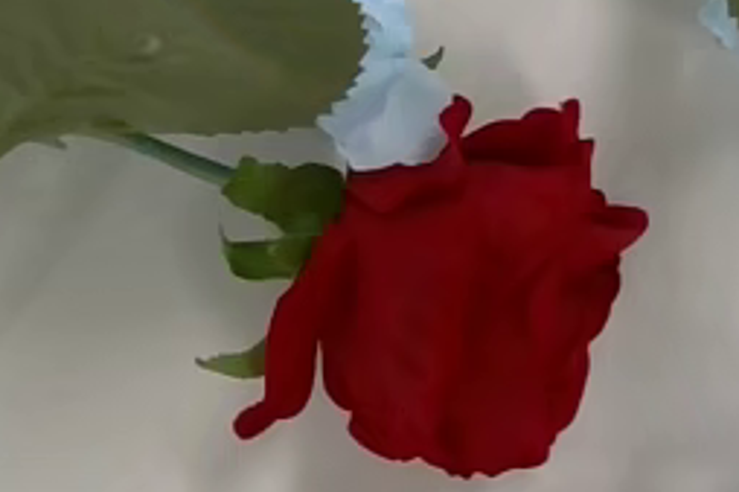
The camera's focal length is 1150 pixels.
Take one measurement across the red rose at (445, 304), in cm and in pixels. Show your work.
Actual size: about 7.1 cm
Edges: (389, 458), (514, 120)
Size in the image = sqrt((514 - 389)^2 + (458 - 120)^2) = 360 px
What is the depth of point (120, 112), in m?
0.217
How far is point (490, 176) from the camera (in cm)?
21.8
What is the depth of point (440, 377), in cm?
20.5
